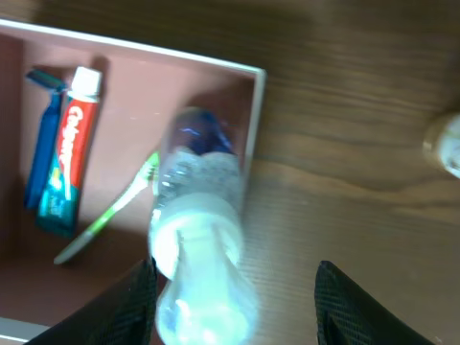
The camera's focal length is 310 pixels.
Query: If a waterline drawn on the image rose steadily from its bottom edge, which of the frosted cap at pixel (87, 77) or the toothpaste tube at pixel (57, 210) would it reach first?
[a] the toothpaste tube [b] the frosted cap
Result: a
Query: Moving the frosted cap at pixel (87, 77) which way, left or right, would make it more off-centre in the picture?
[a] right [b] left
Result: b
